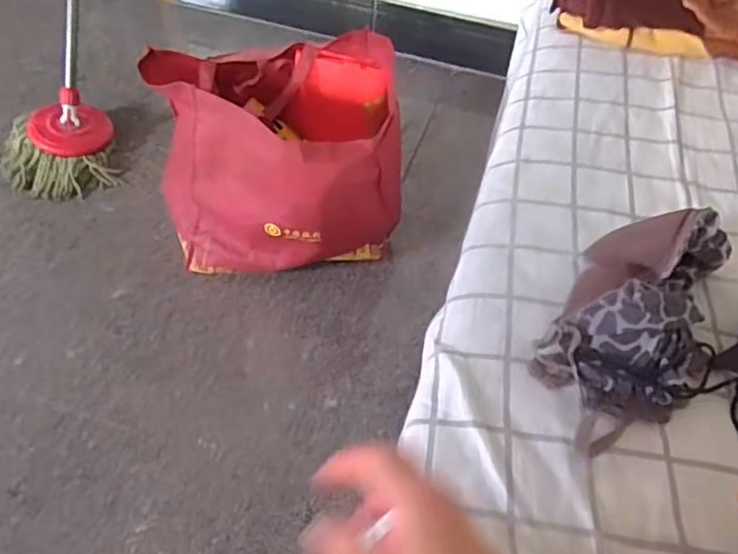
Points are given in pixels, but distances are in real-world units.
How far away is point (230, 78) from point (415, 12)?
0.79m

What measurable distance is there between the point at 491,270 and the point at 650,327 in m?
0.16

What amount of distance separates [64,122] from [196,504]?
90.6 cm

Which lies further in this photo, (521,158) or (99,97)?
(99,97)

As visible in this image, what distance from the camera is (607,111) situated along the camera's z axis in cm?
81.3

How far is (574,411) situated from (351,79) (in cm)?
75.0

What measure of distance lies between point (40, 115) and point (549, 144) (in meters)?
1.17

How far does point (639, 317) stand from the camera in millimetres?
524

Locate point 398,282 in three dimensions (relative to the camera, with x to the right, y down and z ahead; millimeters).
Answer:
(54, 10, 1141)

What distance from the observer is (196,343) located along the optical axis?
3.375ft

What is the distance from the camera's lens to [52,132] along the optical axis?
130.8 centimetres

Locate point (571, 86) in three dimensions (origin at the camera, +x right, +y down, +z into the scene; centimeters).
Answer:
(28.3, -26.7, 85.1)

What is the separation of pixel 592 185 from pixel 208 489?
651mm

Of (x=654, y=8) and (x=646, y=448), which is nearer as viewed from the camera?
(x=646, y=448)

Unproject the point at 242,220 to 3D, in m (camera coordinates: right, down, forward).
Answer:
(-0.211, -0.094, 1.015)

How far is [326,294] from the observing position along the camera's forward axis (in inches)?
43.83

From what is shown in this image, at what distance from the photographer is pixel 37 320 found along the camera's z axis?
3.469 ft

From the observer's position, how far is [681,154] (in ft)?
2.48

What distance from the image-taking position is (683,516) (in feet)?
1.54

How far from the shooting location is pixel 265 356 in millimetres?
1011

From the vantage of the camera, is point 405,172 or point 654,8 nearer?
point 654,8

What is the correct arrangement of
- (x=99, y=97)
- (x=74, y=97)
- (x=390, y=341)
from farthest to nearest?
1. (x=99, y=97)
2. (x=74, y=97)
3. (x=390, y=341)

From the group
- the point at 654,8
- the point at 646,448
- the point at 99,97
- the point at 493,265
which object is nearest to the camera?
the point at 646,448
